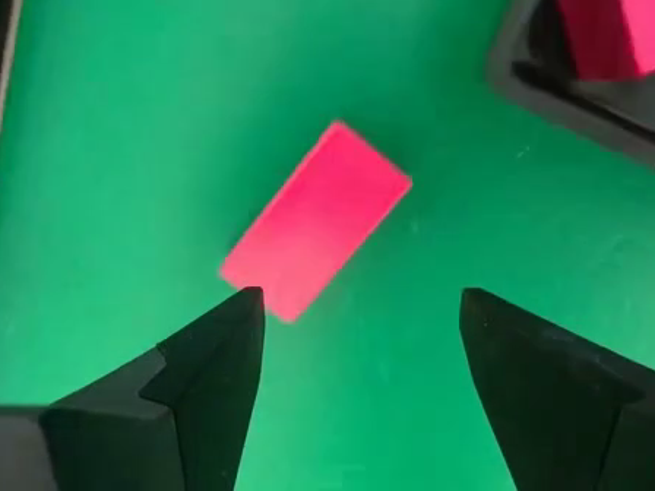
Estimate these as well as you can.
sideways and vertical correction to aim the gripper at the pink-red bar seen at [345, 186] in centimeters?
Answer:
0.3 to the left and 1.7 up
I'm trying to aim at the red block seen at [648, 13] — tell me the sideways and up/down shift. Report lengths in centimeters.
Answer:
7.1 to the right and 6.7 up
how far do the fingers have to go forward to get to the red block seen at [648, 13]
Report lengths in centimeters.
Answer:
3.3
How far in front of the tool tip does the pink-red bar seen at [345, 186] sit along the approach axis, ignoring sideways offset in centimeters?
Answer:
5.2
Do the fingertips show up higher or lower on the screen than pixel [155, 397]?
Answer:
higher
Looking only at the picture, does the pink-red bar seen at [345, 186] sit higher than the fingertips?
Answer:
yes
